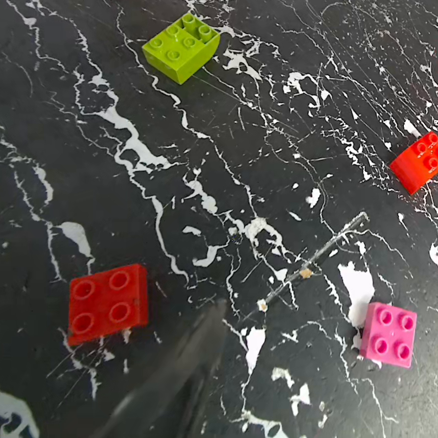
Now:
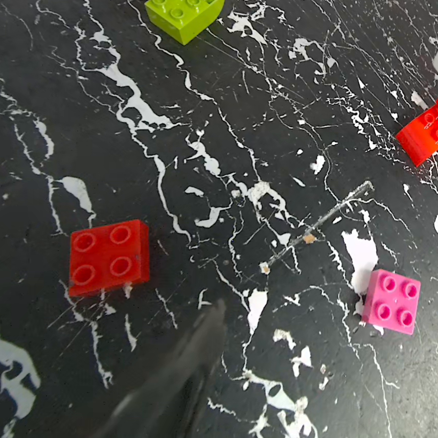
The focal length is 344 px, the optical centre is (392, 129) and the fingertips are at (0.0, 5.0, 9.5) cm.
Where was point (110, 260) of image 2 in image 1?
[109, 307]
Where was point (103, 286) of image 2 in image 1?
[102, 333]
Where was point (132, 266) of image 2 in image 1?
[130, 312]
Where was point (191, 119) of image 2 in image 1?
[188, 158]
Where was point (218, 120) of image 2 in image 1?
[215, 158]
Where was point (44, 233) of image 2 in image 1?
[43, 280]
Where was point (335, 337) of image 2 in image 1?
[333, 372]
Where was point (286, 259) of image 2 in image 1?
[283, 295]
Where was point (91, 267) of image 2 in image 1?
[90, 314]
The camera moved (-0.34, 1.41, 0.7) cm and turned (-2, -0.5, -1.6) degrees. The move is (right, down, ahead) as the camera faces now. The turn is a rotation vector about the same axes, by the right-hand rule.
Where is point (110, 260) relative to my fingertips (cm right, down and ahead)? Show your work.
In image 1: (109, 307)
Lens distortion: small, but non-square pixels can throw off triangulation
Depth by eye ~ 19.0 cm
Right of the camera ~ -15.6 cm
Down from the camera ~ 6.8 cm
From the fingertips = (right, down, depth) - fingertips = (-15.6, 6.8, 19.0) - (0.0, 5.0, 9.5) = (-15.6, 1.8, 9.5) cm
Between the fingers? no
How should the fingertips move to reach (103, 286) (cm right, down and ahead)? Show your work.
In image 1: (102, 333)
Lens distortion: small, but non-square pixels can throw off triangulation
Depth by eye ~ 18.4 cm
Right of the camera ~ -15.5 cm
Down from the camera ~ 7.9 cm
From the fingertips = (right, down, depth) - fingertips = (-15.5, 7.9, 18.4) - (0.0, 5.0, 9.5) = (-15.5, 2.9, 8.9) cm
Between the fingers? no
